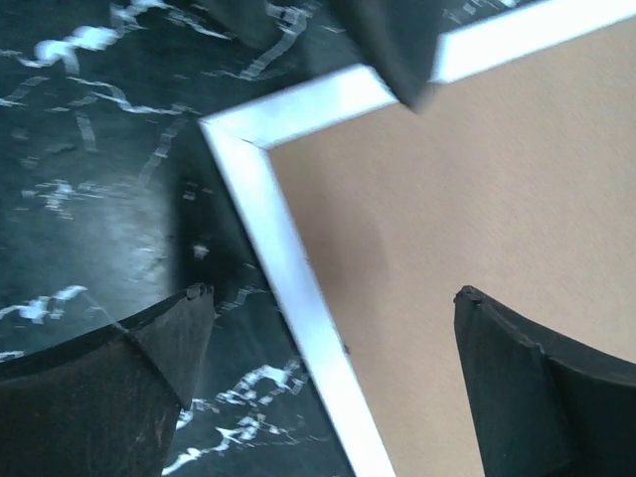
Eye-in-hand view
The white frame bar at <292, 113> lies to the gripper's left.
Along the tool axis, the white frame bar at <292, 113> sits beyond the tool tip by 77mm.
